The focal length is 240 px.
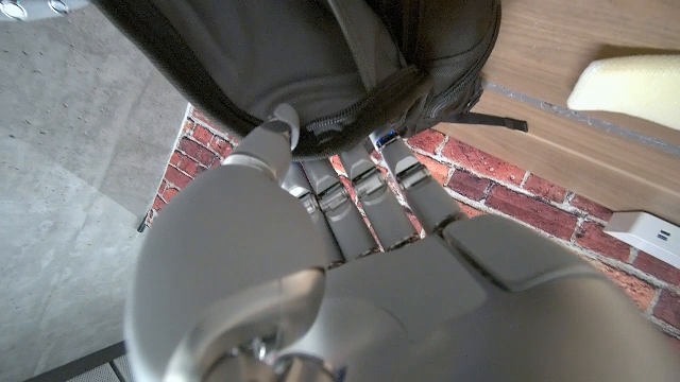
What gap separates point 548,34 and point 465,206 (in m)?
0.424

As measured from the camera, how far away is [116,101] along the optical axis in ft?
2.599

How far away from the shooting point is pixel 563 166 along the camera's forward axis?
44.5 cm

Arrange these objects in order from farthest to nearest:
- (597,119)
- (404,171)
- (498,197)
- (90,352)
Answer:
(90,352)
(498,197)
(597,119)
(404,171)

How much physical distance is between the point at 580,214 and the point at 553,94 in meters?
0.379

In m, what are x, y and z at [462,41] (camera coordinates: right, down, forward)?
(0.098, -0.109, 0.181)

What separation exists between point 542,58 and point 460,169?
0.369 metres

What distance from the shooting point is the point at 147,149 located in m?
0.942

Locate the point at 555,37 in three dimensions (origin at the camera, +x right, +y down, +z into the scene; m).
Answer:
(0.226, -0.150, 0.242)

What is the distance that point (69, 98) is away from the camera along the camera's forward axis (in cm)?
70.2

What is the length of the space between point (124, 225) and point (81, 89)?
1.744ft

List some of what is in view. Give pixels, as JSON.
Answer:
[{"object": "backpack", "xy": [318, 64]}]

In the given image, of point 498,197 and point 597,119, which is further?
point 498,197

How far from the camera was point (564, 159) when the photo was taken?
1.403 ft

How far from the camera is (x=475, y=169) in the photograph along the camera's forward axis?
60.7 cm

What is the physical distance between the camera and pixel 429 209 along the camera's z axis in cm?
10.5

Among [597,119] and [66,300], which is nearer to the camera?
[597,119]

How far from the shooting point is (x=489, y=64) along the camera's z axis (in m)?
0.321
